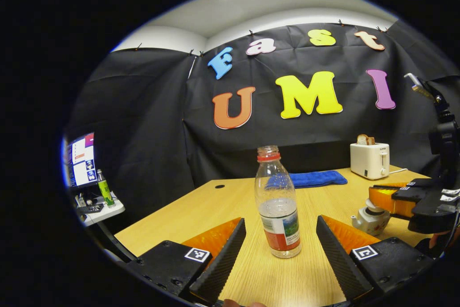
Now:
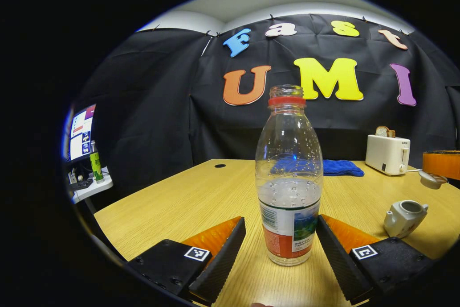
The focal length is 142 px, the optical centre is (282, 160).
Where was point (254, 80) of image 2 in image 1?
[241, 102]
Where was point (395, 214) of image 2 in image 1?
[360, 218]
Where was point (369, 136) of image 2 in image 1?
[351, 145]
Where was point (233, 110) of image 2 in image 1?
[224, 134]
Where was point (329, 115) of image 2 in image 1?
[313, 131]
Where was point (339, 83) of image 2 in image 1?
[319, 98]
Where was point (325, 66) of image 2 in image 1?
[305, 83]
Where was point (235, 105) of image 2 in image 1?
[226, 129]
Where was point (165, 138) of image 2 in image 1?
[165, 162]
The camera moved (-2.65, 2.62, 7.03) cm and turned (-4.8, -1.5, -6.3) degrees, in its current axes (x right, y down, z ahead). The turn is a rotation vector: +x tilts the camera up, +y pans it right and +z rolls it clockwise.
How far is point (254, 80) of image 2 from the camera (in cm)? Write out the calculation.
Match in image 1: (241, 102)
Lens distortion: too large to triangulate
Depth by eye ≈ 62.7 cm
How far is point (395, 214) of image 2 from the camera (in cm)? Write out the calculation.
Match in image 1: (360, 218)
Lens distortion: too large to triangulate
Depth by eye ≈ 13.3 cm
